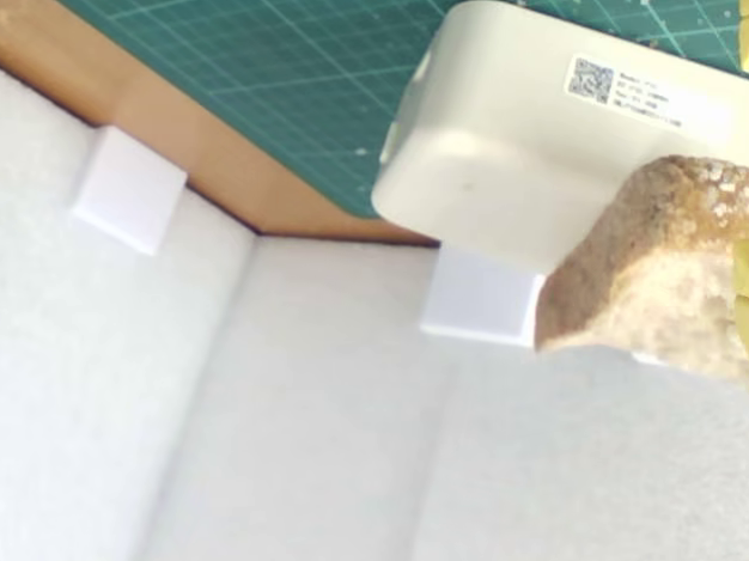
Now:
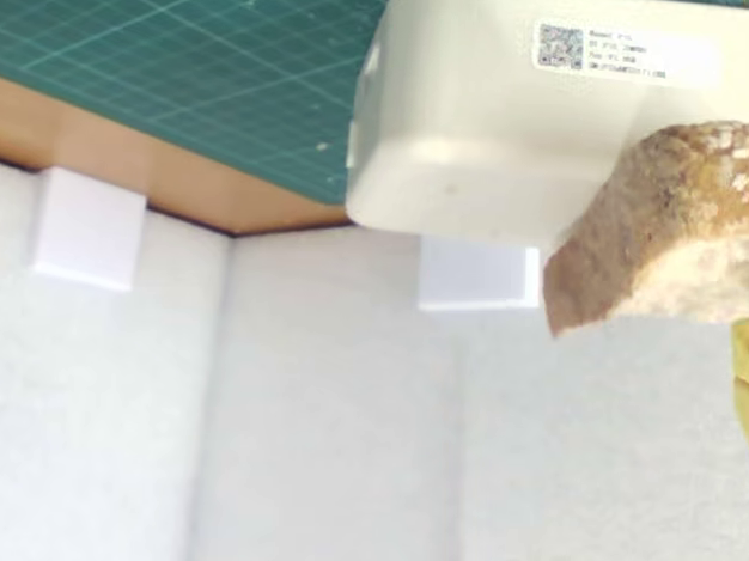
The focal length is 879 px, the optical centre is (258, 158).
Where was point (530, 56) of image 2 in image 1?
[562, 83]
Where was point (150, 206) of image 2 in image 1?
[189, 184]
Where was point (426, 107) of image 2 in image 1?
[461, 104]
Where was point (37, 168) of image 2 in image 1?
[96, 123]
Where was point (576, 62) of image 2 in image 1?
[602, 97]
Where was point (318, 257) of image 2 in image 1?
[334, 267]
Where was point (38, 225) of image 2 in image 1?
[86, 173]
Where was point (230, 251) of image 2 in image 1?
[253, 247]
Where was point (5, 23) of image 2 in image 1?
out of view
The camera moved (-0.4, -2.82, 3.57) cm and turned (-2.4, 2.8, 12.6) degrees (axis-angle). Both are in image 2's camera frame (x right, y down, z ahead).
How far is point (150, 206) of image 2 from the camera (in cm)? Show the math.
Match in image 1: (189, 184)
Lens distortion: small
Without the rotation = (189, 184) rotated by (2.4, -2.8, -12.6) degrees = (149, 167)
Shift in y = 167 - 206 = -39 px
Pixels from centre = 167 - 158 = 9 px
Depth = (focal length * move down - pixels from centre * move ahead) / shift = (879 * (-2.82) - 9 * 3.57) / (-39) = (-2478.78 - 32.13) / (-39) = -2510.91 / (-39) = 64.4 cm
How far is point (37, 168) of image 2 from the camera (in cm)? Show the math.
Match in image 1: (96, 123)
Lens distortion: small
Without the rotation = (96, 123) rotated by (2.4, -2.8, -12.6) degrees = (43, 127)
Shift in y = 127 - 168 = -41 px
Pixels from centre = 127 - 158 = -31 px
Depth = (focal length * move down - pixels from centre * move ahead) / shift = (879 * (-2.82) - (-31) * 3.57) / (-41) = (-2478.78 - (-110.67)) / (-41) = -2368.11 / (-41) = 57.8 cm
